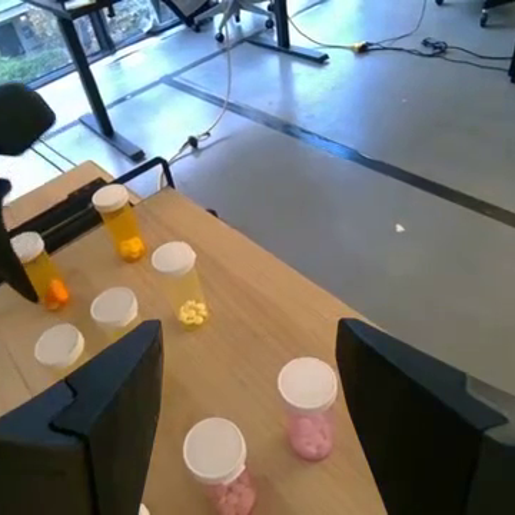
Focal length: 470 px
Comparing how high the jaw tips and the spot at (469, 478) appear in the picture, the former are higher.
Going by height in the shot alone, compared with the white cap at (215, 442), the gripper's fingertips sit higher.
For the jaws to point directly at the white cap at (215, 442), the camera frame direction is down.
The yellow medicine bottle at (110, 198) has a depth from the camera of 13.7 in.
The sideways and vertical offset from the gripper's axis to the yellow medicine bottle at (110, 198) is 3.5 in to the left and 1.0 in down.
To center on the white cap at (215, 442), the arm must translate left.
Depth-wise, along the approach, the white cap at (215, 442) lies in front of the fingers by 2.4 in.
